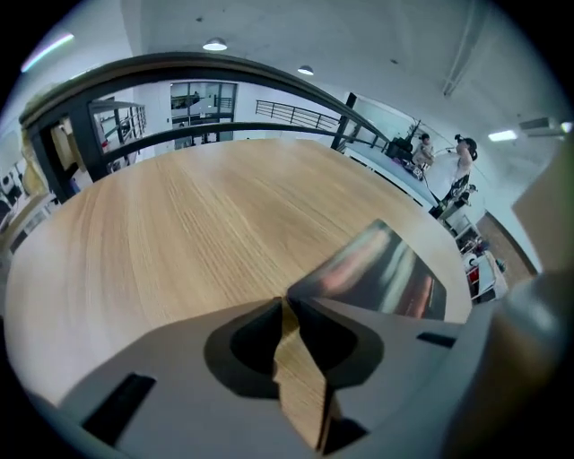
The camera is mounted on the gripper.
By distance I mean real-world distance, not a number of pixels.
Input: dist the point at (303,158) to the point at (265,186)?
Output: 21.4 cm
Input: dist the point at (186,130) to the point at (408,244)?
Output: 66.5 cm
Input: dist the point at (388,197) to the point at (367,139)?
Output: 516.1 cm
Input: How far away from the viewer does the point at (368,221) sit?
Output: 21.6 cm
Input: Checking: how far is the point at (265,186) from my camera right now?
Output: 21.4 cm
